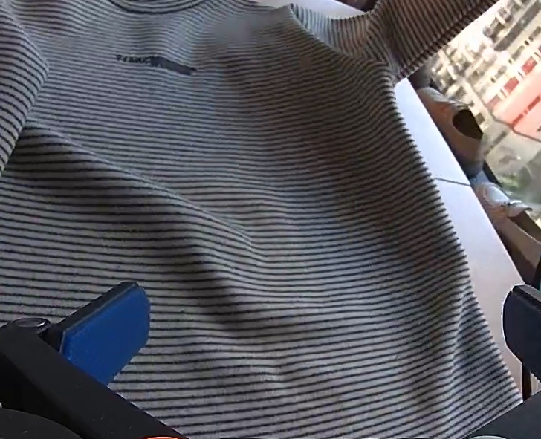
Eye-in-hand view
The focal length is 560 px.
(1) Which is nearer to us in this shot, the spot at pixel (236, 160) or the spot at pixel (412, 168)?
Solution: The spot at pixel (236, 160).
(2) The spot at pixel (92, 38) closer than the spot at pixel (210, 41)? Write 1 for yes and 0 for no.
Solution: 1
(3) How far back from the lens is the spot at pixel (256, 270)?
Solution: Roughly 27.3 centimetres.
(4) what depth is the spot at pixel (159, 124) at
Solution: Roughly 29.8 centimetres.
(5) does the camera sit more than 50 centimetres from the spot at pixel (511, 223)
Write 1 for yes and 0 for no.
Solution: 1
